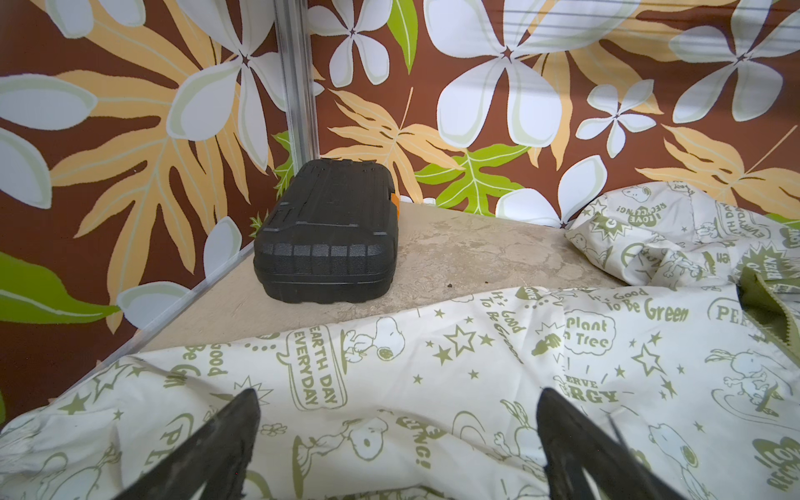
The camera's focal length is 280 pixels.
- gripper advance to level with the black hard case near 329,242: 17.0 centimeters.
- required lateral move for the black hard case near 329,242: Left.
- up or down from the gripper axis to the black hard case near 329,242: Down.
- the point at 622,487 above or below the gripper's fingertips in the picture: Below.
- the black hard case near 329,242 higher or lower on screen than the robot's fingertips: Higher.
